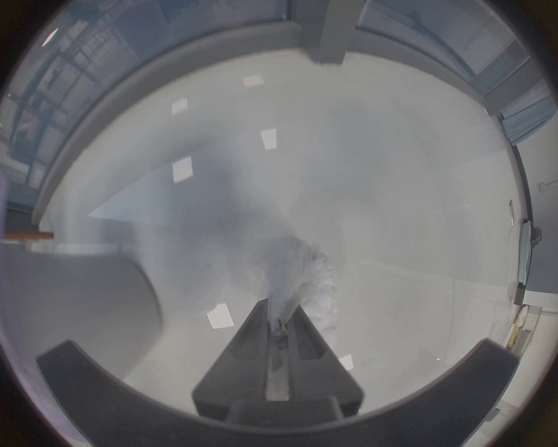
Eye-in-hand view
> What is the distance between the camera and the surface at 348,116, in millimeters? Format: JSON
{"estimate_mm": 215}
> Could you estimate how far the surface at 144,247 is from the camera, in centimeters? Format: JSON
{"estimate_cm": 19.4}
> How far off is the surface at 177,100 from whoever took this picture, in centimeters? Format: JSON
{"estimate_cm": 21.5}
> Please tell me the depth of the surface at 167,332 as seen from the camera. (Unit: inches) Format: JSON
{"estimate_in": 7.2}
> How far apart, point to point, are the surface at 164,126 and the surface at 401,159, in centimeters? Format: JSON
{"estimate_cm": 43.7}
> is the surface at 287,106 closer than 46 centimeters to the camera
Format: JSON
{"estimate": true}
